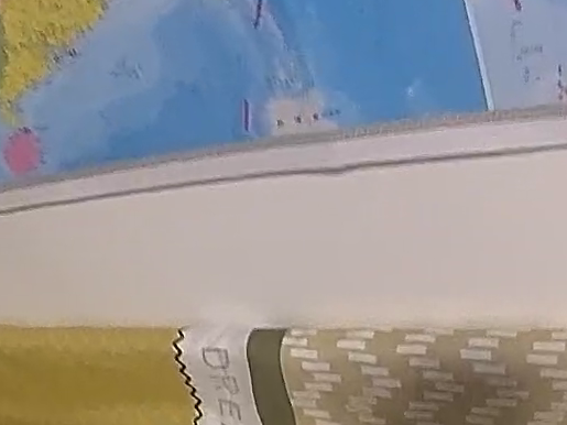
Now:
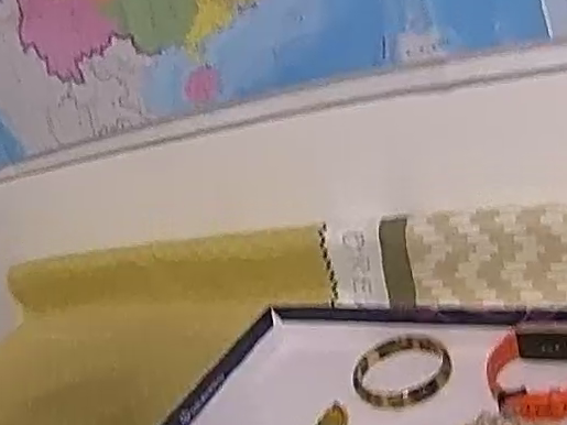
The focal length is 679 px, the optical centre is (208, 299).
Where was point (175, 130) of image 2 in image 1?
[0, 203]
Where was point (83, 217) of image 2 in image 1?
out of view
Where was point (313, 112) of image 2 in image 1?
[158, 194]
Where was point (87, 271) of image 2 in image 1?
out of view
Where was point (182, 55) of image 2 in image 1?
out of view
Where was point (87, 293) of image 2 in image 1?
out of view
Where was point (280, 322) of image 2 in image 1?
out of view
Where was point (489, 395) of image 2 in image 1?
out of view
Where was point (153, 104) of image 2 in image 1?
out of view
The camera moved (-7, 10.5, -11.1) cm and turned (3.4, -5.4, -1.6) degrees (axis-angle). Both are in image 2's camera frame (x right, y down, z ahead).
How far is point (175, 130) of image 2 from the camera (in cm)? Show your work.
Same point in image 1: (0, 203)
Lens distortion: too large to triangulate
Depth ≈ 57.8 cm
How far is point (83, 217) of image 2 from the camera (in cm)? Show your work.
Same point in image 1: out of view, so can't triangulate
Depth ≈ 70.9 cm
